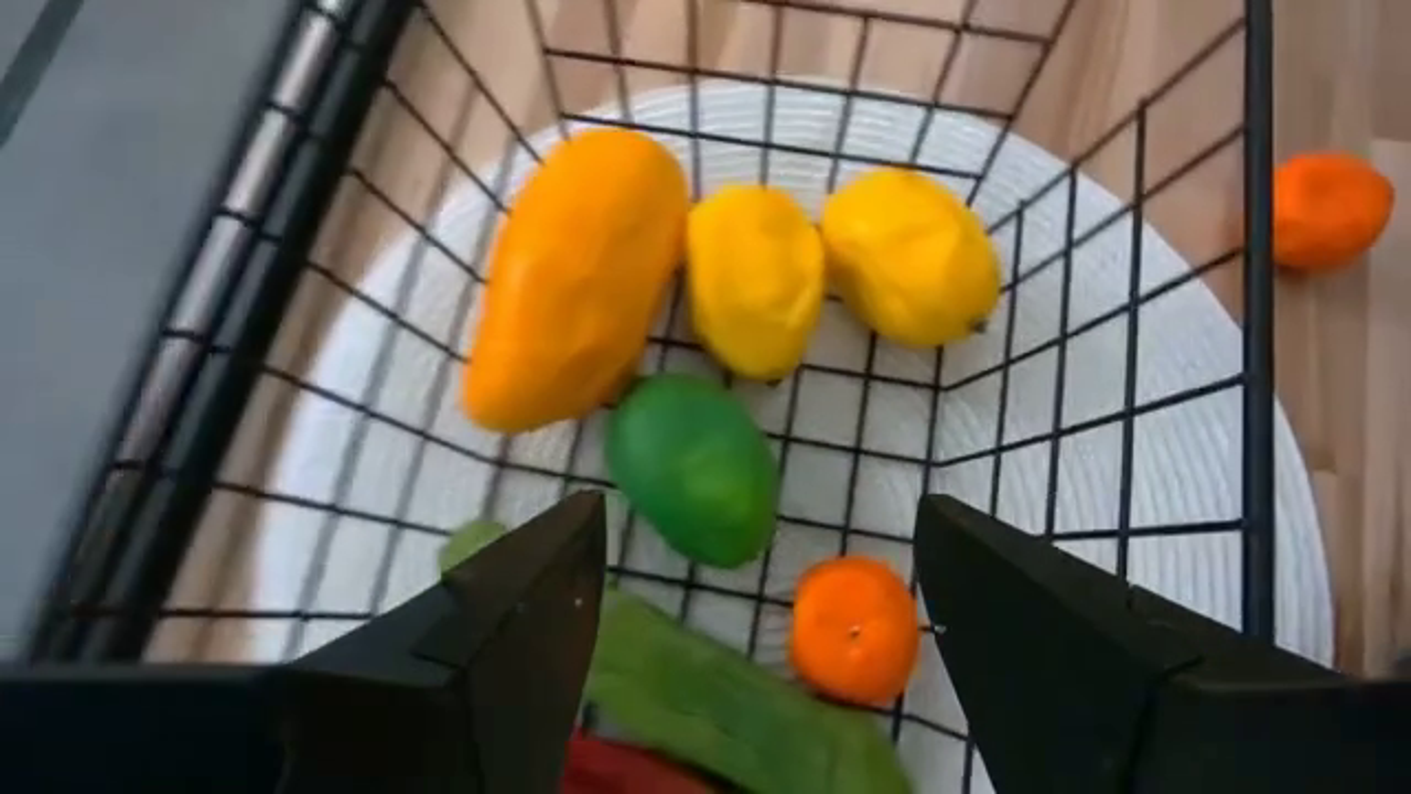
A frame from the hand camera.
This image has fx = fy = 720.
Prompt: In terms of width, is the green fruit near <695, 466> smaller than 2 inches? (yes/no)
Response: no

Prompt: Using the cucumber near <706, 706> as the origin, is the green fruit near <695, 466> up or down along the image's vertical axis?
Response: up

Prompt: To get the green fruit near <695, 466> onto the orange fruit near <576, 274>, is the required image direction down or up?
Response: up

